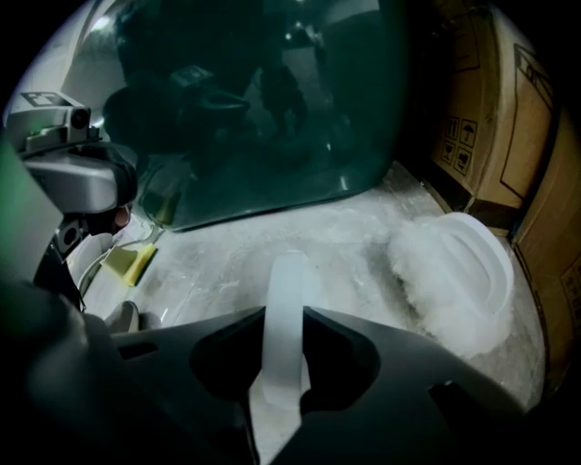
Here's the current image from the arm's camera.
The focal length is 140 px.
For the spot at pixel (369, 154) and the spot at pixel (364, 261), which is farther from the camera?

spot at pixel (369, 154)

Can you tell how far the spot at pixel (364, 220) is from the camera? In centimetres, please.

22

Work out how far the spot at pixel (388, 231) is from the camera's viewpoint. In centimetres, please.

19

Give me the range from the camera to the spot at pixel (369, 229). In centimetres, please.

20

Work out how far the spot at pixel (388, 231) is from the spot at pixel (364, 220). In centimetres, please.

4

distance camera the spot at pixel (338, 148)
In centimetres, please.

20

